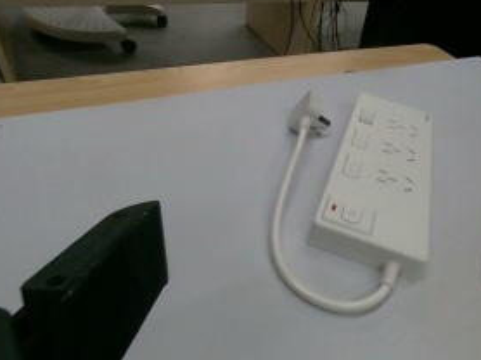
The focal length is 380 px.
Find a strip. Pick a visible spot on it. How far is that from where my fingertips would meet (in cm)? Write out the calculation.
Where the fingertips would meet: pixel (321, 218), depth ≈ 11.4 cm
Strip: pixel (381, 182), depth ≈ 31.4 cm
Forward = object depth - fingertip depth = 31.4 - 11.4 = 20.0 cm
Right of the fingertips ≈ 6.7 cm
Down from the fingertips ≈ -1.7 cm
Straight-line distance = √(forward² + right² + down²) = √(20.0² + 6.7² + (-1.7)²) = 21.2 cm
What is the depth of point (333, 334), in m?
0.24
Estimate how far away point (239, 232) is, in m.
0.28
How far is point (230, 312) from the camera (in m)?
0.24
